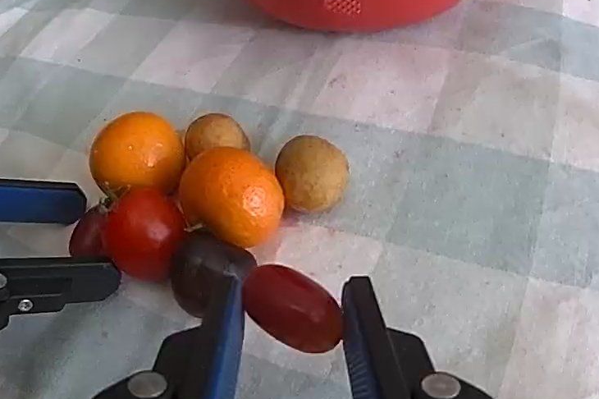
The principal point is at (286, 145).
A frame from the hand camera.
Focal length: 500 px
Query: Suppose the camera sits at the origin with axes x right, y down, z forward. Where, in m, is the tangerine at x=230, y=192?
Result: (-0.019, 0.009, 0.162)
